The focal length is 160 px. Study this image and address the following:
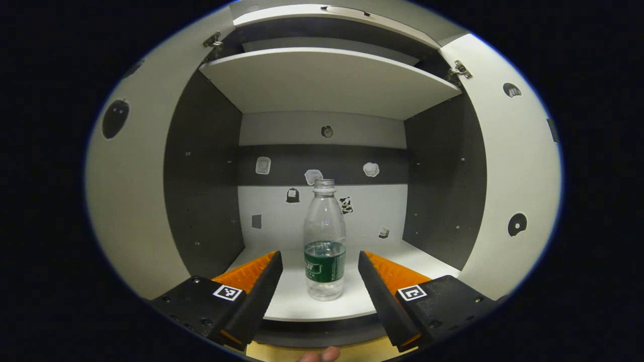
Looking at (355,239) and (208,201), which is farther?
(355,239)

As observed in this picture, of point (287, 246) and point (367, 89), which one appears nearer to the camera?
point (367, 89)

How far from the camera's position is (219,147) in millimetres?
271

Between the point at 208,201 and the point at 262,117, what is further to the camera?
the point at 262,117

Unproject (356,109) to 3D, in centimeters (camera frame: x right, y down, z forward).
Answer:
(9.4, -22.5, 38.5)

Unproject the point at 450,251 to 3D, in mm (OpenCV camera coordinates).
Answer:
(282, 170, 237)

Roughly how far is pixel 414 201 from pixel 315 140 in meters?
0.336

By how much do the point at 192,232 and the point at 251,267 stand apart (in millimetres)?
152

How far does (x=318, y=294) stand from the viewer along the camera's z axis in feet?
0.647

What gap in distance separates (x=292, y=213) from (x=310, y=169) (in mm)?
136

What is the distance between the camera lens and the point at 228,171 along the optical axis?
1.060ft

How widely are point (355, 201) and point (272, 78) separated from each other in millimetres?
379

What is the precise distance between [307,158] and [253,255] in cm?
32.1

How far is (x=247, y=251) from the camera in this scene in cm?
37.0

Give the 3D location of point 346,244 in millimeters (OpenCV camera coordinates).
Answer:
(71, 196, 421)

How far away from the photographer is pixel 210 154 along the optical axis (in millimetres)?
239

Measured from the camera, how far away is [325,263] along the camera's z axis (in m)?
0.184

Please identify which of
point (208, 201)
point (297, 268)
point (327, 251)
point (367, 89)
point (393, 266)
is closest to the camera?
point (393, 266)

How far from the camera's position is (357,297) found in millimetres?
204

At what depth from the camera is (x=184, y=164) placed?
16.3cm

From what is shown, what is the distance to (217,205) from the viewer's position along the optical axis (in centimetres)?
26.7

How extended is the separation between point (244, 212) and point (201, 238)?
18.4 cm

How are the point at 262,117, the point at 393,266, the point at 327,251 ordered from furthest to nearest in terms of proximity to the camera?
the point at 262,117, the point at 327,251, the point at 393,266
